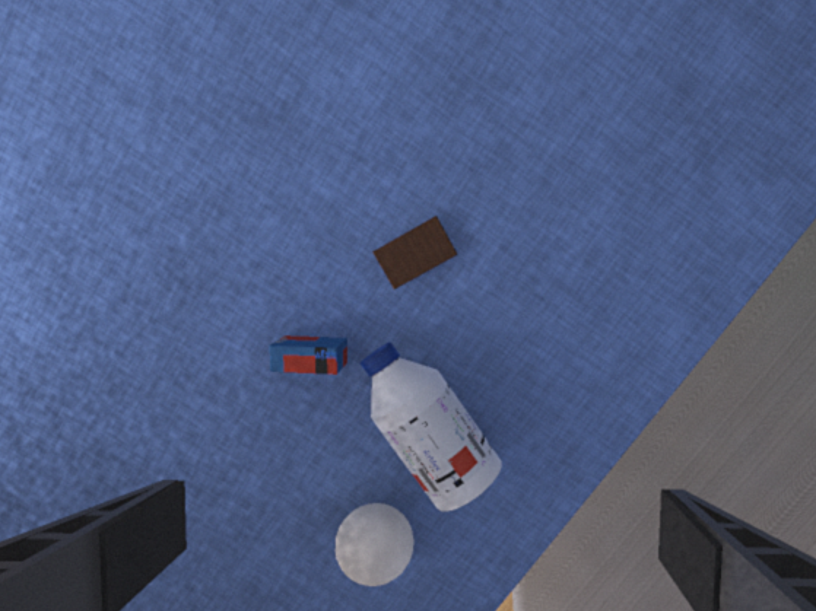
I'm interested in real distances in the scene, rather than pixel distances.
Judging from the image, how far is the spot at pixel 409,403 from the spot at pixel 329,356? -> 3.1 inches
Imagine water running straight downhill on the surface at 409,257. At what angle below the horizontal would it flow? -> 0 degrees
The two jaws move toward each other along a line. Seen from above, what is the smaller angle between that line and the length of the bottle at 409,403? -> 56 degrees
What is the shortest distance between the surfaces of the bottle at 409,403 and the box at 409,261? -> 1.7 inches
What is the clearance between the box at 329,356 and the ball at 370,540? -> 4.8 inches
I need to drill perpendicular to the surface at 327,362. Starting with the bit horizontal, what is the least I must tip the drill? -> 89 degrees
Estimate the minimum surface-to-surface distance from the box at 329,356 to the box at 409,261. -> 2.4 inches
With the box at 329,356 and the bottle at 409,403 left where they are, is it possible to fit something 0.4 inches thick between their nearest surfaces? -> Yes
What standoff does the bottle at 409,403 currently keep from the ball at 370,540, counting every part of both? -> 1.3 inches
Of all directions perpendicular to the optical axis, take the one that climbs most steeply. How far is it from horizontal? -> 12 degrees
